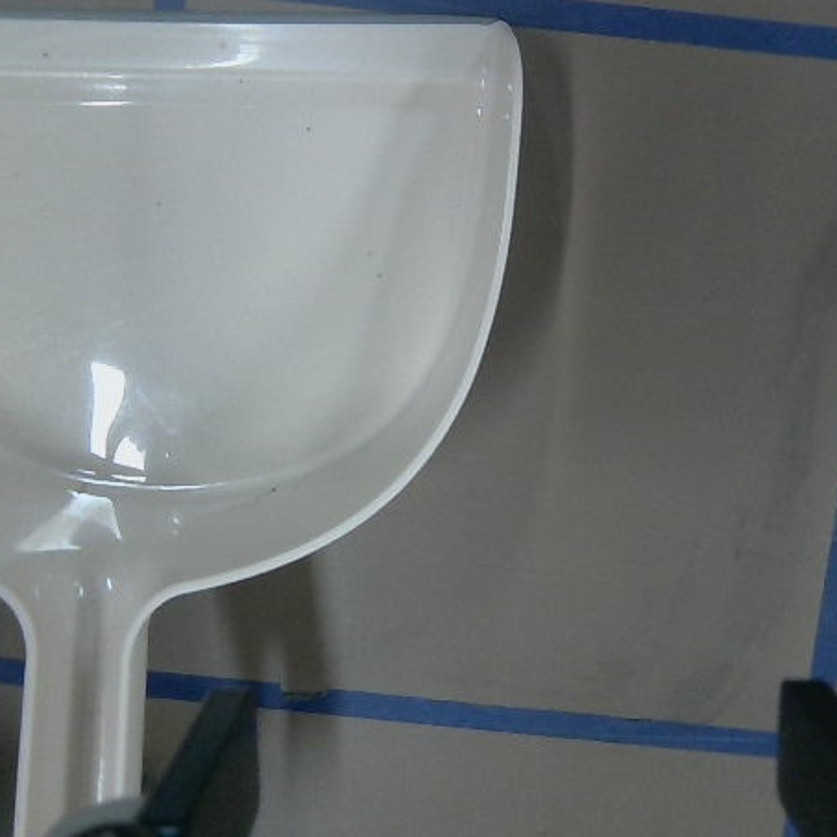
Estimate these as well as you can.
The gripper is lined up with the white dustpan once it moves 0.102m left and 0.088m up.
